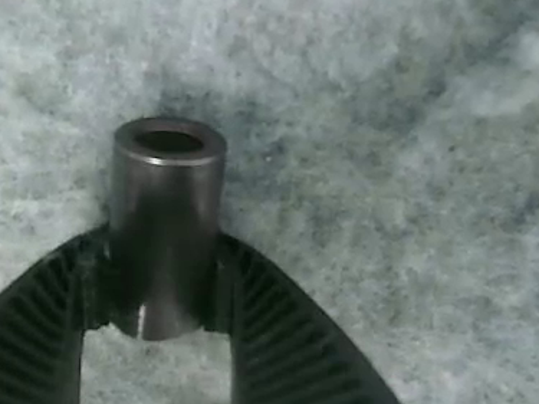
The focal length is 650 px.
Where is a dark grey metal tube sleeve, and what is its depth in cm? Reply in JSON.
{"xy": [164, 217], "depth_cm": 10.3}
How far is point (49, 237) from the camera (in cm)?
12.3
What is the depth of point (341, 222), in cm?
12.4
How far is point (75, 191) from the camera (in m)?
0.120
